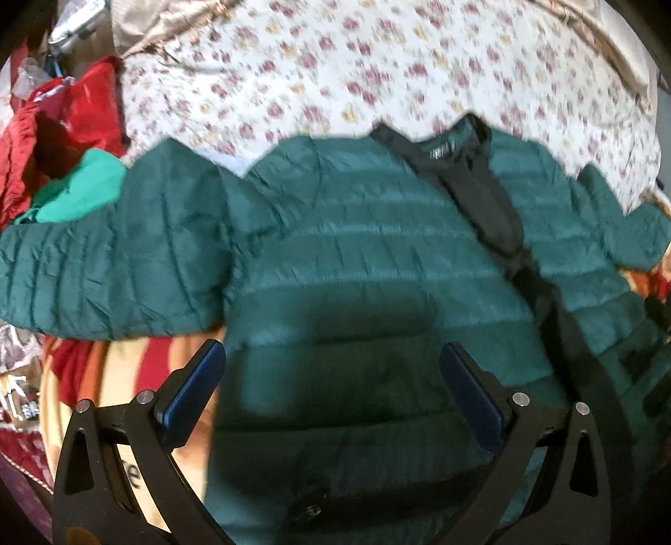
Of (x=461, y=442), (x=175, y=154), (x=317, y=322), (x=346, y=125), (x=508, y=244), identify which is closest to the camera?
(x=461, y=442)

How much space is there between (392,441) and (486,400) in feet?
0.182

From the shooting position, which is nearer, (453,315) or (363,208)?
(453,315)

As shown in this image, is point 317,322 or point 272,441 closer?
point 272,441

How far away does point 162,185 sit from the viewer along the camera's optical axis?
6.40 inches

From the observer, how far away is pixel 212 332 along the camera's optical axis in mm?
183

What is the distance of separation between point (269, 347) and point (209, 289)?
7.2cm

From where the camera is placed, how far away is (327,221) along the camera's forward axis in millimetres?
218

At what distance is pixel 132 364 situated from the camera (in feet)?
0.529

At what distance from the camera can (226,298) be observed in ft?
0.610

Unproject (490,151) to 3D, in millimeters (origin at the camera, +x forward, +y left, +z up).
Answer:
(271, -211, 164)

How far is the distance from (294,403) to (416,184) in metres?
0.248

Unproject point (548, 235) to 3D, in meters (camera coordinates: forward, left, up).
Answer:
(0.220, -0.251, 0.045)

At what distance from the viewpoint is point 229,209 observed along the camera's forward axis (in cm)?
18.8

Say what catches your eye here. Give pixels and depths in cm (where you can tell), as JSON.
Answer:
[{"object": "dark green quilted puffer jacket", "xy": [357, 235], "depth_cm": 20.6}, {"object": "floral sheet", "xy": [378, 76], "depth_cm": 31.5}, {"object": "red garment", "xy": [67, 122]}]

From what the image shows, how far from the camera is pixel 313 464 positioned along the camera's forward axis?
0.094 m

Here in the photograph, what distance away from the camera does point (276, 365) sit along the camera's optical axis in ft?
0.421

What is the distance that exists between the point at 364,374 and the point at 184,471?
0.133 m
